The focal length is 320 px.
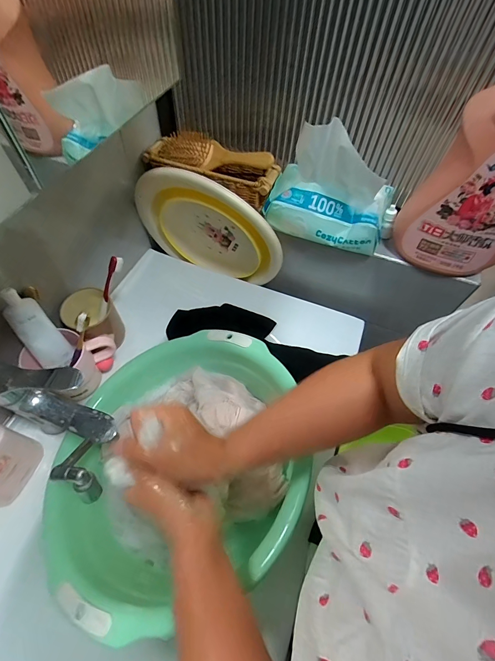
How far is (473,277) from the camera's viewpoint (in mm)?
525

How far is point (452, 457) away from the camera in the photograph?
198 millimetres

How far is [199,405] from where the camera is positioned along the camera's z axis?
0.495 m

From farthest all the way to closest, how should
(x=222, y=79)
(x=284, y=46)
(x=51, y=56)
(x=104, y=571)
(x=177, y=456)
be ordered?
1. (x=51, y=56)
2. (x=222, y=79)
3. (x=284, y=46)
4. (x=104, y=571)
5. (x=177, y=456)

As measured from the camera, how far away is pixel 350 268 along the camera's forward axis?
1.948 ft

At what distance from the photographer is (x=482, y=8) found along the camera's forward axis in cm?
35.6

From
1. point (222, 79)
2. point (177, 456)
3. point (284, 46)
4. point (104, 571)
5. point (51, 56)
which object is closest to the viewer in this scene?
point (177, 456)

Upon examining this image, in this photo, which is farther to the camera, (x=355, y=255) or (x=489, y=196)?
(x=355, y=255)

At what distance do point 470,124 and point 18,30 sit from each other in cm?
71.2

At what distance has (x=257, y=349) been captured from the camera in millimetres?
496

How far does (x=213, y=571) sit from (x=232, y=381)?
299mm

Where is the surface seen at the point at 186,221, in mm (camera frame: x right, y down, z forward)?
(-119, -214, 630)

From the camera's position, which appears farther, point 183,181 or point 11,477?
point 183,181

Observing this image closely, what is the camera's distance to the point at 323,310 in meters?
0.655

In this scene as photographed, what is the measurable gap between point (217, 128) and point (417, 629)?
0.707 meters

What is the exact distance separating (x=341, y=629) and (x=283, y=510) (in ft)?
0.486

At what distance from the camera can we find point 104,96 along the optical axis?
0.531 m

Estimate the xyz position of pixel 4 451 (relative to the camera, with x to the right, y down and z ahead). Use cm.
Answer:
(-30.8, 15.3, 40.7)

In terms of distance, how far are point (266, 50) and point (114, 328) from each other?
489mm

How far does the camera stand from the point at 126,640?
31.7 centimetres

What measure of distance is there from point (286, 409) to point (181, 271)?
0.454m

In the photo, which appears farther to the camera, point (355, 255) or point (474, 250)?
point (355, 255)

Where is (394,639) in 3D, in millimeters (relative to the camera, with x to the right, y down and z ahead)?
(79, 165, 172)
